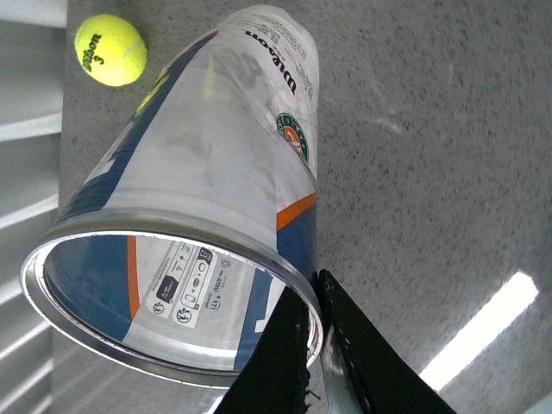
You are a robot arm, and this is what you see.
**From where the camera stands, is the spot at column 551, row 241 or the can near column 224, row 147 closer? Tell me briefly.**
The can near column 224, row 147, it seems.

**Along the viewing direction, how far away is the spot at column 136, row 28 in cm? No need to be exact. Use a full sentence.**
The camera is 37 cm from the spot at column 136, row 28.

**Depth reading at the spot at column 303, row 301 in cm? No need to be exact. Tell me briefly.**
About 8 cm.

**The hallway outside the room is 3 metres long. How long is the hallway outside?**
The hallway outside is 3 metres long.

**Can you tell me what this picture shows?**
A black gripper is at the rim of an open, clear-sided can with a white, blue and orange label, with a yellow-green tennis ball nearby on a grey speckled surface.

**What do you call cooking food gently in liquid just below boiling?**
Simmering

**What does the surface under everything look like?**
It's a grey, speckled surface with a bright reflection of light on it.

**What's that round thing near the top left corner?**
A tennis ball

**Which is closest to the camera between the spot at column 429, row 279 and the spot at column 48, row 310? Tell me briefly.**
The spot at column 48, row 310 is the nearer one.

